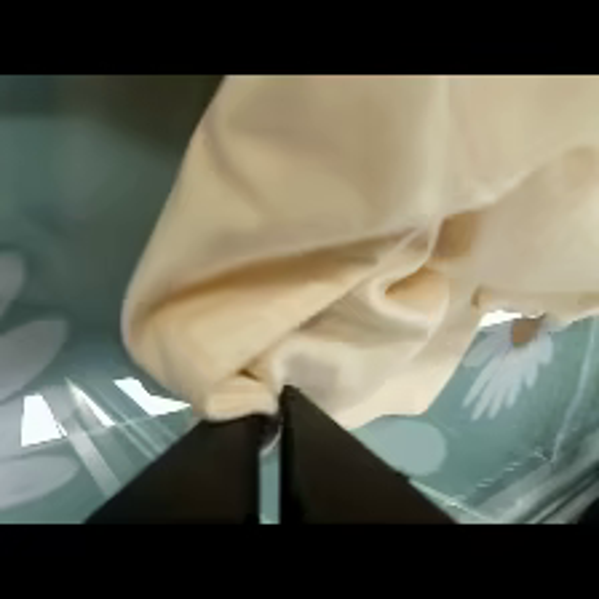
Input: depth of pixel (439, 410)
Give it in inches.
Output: 12.0 in
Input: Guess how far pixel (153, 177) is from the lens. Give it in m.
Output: 0.150 m
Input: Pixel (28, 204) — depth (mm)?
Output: 134 mm
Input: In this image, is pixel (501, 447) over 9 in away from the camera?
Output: yes
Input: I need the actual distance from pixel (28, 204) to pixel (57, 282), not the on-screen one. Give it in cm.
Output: 1.9 cm
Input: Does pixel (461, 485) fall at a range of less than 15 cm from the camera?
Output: no
